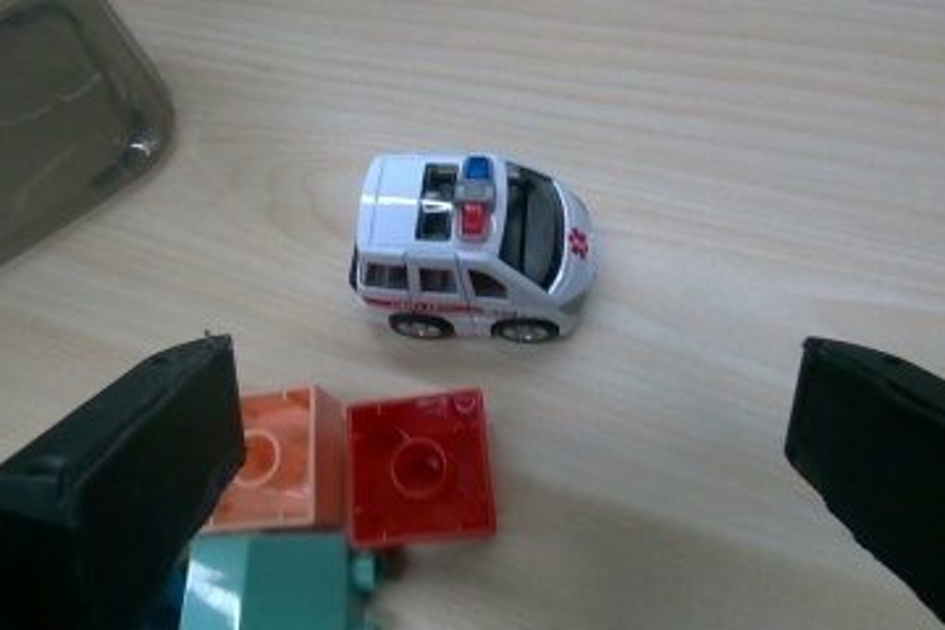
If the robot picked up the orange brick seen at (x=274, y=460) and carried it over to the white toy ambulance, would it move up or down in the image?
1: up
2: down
1: up
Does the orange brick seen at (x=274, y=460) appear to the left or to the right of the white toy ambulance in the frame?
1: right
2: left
2: left
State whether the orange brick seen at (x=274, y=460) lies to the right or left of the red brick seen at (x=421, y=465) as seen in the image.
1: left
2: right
1: left
